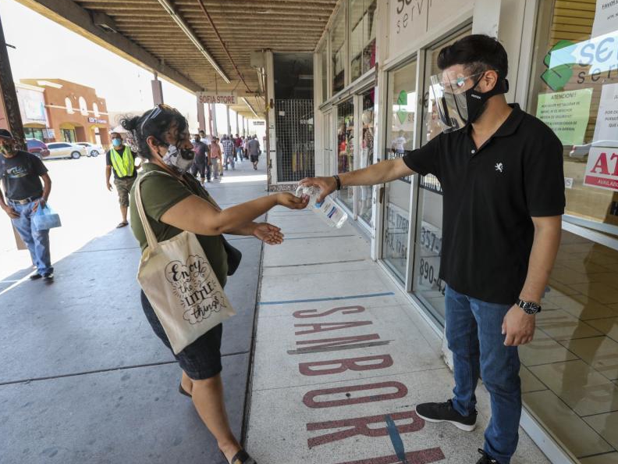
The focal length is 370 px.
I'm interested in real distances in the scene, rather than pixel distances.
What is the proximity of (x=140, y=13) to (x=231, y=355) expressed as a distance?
6402 mm

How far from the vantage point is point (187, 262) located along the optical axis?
165 centimetres

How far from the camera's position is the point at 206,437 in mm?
2113

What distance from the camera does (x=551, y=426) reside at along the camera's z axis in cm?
195

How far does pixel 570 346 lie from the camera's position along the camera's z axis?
7.62ft

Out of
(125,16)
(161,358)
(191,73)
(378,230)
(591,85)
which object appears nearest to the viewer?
(591,85)

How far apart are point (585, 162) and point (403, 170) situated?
0.82 m

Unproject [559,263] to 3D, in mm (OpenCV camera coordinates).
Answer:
(1532, 194, 2157)

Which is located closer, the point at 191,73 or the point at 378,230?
the point at 378,230

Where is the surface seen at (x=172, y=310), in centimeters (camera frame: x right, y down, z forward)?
(-58, 34, 163)

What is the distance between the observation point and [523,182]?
1304 millimetres

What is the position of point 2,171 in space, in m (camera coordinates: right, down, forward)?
(-3.26, -0.65, 4.14)

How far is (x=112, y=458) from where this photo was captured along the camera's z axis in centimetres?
202

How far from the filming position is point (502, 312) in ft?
4.89

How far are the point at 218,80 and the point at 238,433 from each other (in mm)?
15191

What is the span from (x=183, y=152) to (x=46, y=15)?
252 inches

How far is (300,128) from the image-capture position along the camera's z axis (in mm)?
10601

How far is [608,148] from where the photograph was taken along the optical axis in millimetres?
1430

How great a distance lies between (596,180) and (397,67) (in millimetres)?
2681

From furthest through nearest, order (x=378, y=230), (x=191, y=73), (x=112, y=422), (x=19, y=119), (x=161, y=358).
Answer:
1. (x=191, y=73)
2. (x=19, y=119)
3. (x=378, y=230)
4. (x=161, y=358)
5. (x=112, y=422)

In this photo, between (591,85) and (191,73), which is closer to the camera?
(591,85)

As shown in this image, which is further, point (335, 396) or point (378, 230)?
point (378, 230)

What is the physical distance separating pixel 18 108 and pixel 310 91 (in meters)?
8.03
